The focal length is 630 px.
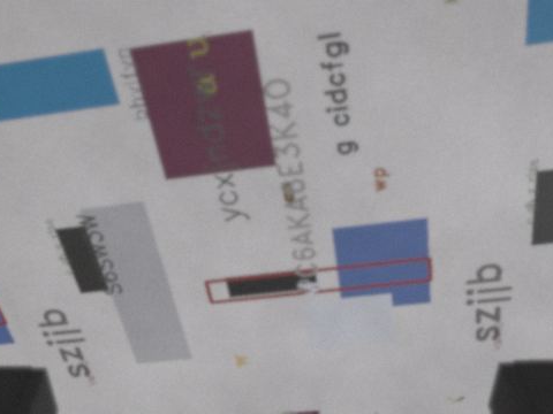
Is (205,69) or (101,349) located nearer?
(205,69)

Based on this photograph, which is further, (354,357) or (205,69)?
(354,357)

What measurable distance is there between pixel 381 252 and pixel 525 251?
34 mm

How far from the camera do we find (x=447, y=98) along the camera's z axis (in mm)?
133

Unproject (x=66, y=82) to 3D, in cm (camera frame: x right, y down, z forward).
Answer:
(-4.4, -2.6, 13.3)

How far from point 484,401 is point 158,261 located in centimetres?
10.1

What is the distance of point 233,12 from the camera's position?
0.124m

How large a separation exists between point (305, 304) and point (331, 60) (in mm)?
65

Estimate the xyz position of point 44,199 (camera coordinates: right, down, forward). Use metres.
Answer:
(-0.055, -0.002, 0.148)

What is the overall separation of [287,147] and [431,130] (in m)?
0.031

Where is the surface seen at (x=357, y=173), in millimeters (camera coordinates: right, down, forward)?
(18, -8, 143)

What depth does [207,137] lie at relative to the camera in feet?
0.456

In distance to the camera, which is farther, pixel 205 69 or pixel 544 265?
pixel 544 265

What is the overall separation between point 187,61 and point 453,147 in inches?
2.36

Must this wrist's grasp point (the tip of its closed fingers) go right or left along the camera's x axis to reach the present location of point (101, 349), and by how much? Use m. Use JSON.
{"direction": "left", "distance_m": 0.047}

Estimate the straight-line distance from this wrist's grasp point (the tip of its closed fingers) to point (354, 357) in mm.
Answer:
78

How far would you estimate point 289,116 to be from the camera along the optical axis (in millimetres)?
136

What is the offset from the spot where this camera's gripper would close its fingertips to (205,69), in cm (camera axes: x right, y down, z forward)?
(-1.4, -5.7, 3.1)

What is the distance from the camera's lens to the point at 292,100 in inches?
5.28

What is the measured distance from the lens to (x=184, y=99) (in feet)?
0.441

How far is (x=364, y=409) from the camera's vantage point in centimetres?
18.4

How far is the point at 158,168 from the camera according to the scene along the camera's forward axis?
0.143 meters

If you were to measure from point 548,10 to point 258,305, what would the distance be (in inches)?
3.72

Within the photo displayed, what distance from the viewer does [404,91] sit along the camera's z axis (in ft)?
0.435
